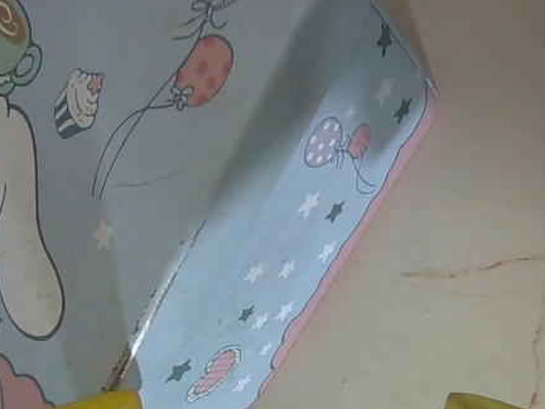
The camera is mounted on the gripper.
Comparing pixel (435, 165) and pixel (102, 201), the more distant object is pixel (435, 165).
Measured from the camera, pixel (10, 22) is 12.6 cm away.
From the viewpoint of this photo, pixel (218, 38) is 8.9 cm away.
